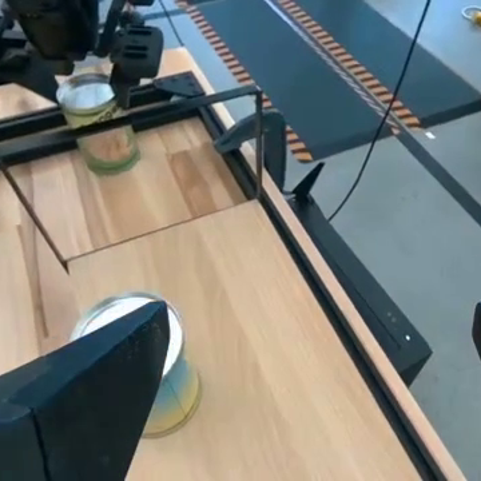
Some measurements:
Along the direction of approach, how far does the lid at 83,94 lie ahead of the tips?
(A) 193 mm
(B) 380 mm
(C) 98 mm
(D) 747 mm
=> B
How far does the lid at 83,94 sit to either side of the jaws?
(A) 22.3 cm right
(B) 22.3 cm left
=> B
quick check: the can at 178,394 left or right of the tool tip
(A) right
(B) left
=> B
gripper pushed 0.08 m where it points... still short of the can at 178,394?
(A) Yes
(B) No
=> A
